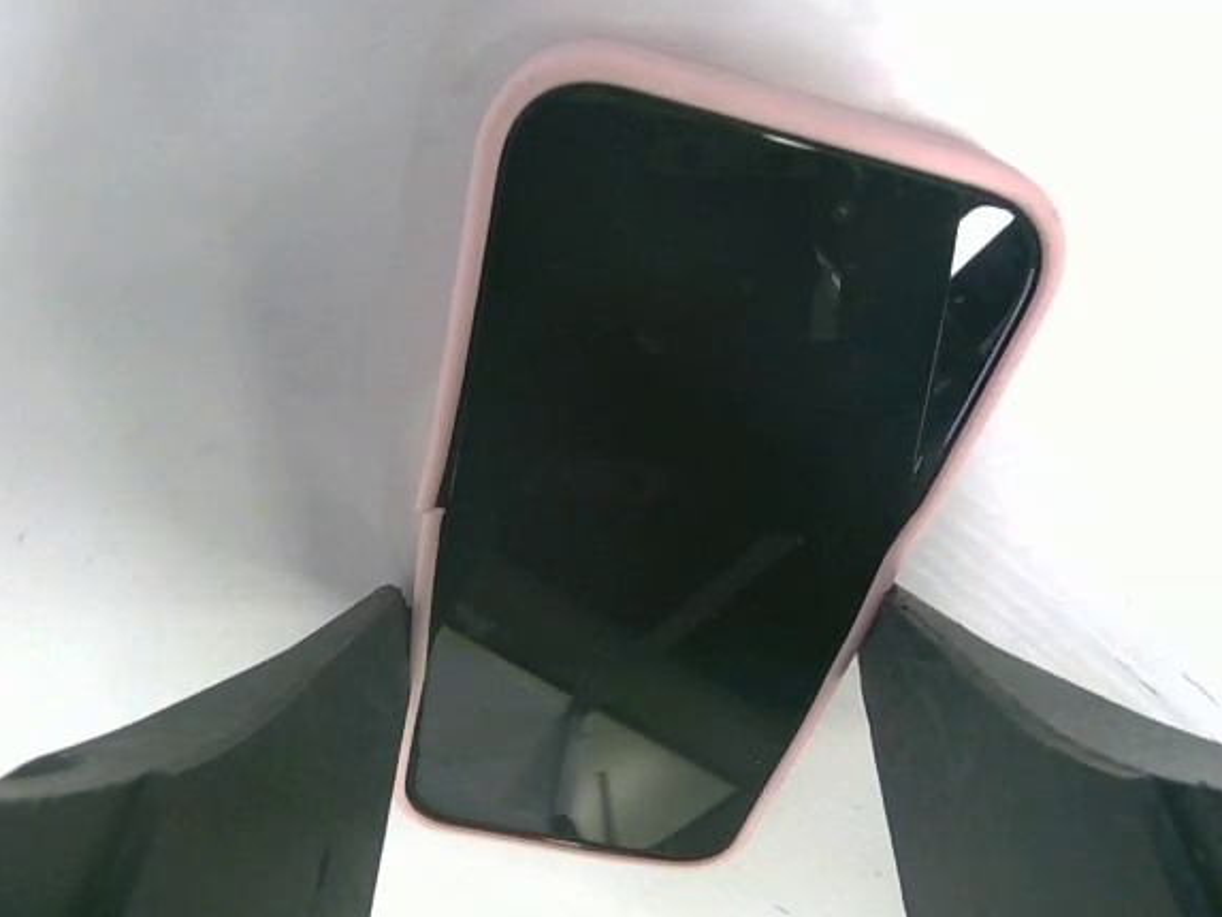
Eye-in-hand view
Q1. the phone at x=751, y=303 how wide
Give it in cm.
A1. 7.4 cm

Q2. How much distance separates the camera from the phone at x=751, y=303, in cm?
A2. 10.8 cm

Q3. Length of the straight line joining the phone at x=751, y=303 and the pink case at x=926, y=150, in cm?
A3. 2.7 cm

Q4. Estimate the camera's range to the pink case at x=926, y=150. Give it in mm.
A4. 99 mm

